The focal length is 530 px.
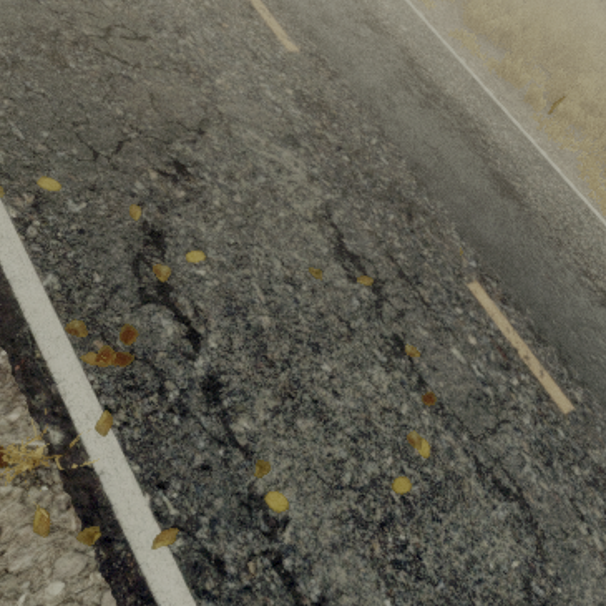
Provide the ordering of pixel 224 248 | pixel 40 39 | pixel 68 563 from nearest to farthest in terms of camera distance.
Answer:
1. pixel 68 563
2. pixel 224 248
3. pixel 40 39

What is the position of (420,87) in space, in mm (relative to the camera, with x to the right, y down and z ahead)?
(1638, -2921, 7311)

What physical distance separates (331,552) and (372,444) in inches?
32.1

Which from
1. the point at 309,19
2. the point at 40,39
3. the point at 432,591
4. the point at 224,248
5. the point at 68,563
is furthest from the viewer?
the point at 309,19

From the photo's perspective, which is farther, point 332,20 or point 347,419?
point 332,20

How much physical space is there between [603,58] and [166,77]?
38.3 feet

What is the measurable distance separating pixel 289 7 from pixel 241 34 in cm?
125

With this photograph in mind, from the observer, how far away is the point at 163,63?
5.35 m

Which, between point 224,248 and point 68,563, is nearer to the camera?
point 68,563

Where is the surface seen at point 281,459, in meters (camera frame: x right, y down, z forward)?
(-0.13, 1.03, 3.45)

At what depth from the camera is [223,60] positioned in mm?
5755

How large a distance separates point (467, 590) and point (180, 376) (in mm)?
2370

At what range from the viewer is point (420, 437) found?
3.87m

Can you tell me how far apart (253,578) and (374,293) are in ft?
8.14

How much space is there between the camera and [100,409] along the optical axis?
129 inches

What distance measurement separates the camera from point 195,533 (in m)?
3.04

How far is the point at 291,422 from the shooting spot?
3.62m

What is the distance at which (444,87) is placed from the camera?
767cm

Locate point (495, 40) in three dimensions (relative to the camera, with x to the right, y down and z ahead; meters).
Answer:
(3.74, -5.01, 10.25)

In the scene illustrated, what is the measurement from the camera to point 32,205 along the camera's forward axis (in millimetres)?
3954

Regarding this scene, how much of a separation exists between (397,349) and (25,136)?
3.31 meters

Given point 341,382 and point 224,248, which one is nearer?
point 341,382

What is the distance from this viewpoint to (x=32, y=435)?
3172 millimetres
